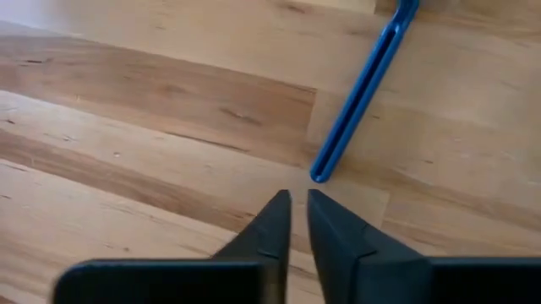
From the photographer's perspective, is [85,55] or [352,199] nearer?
[352,199]

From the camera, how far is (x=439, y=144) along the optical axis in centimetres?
13.6

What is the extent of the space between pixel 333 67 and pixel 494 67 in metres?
0.077

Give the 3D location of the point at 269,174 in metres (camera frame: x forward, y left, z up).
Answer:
(0.150, 0.004, -0.012)

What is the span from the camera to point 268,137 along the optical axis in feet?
0.493

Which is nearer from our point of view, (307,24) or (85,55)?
(307,24)

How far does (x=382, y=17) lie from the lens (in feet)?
0.461

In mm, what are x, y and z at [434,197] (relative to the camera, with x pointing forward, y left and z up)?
(136, -80, -23)

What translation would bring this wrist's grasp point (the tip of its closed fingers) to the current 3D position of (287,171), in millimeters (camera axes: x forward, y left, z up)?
(39, 4, 8)

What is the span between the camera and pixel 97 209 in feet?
0.551

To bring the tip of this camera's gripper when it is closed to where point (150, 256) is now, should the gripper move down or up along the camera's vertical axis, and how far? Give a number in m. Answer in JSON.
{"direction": "down", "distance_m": 0.044}

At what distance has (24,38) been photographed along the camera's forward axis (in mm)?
177

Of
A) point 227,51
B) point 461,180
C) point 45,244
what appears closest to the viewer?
point 461,180

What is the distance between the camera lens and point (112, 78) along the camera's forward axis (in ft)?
0.547

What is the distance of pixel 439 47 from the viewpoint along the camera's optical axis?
136 mm

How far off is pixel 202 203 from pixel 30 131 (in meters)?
0.128

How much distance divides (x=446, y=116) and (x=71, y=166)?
22.0 cm

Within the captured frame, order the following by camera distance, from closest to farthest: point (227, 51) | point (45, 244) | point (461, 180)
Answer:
point (461, 180) → point (227, 51) → point (45, 244)

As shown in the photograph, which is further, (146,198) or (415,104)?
(146,198)

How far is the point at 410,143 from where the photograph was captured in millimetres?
138

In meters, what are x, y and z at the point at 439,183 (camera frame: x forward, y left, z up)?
(0.136, -0.082, -0.016)

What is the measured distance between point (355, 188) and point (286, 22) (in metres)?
0.097

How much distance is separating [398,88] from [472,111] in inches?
1.46

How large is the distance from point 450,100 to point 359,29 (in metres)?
0.058

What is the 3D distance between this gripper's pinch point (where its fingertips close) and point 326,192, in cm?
4.0

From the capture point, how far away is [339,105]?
14.4cm

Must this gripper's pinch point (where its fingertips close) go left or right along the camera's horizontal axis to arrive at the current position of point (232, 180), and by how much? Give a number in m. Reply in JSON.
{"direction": "left", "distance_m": 0.035}
